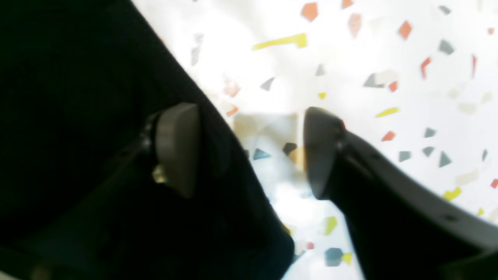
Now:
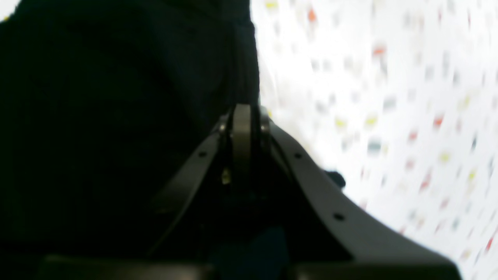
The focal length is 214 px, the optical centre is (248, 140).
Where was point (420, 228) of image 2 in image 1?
out of view
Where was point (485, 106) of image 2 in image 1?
[475, 196]
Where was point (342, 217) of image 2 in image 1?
on the gripper
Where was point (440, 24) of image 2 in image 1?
[419, 91]
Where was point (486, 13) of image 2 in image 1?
[485, 70]
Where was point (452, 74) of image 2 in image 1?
[434, 158]
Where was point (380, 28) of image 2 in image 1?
[332, 101]
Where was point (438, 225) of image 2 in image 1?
out of view
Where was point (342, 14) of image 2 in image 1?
[274, 84]
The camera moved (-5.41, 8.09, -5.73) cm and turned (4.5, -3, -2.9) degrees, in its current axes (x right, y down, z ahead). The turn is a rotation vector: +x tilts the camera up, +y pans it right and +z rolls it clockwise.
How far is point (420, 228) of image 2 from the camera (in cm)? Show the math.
In image 1: out of view, so can't triangulate
Depth: about 19.0 cm
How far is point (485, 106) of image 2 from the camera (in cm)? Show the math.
In image 1: (475, 196)
Lens distortion: small
With the camera's turn undone = (475, 196) rotated by (-4.5, 3, 2.9) degrees = (503, 231)
Disparity in y = 231 - 106 = 125 px
Pixels from centre = 231 - 140 = 91 px
Depth = (focal length * move down - pixels from centre * move ahead) / disparity = (214 * 8.09 - 91 * (-5.73)) / 125 = (1731.26 - (-521.43)) / 125 = 2252.69 / 125 = 18.0 cm
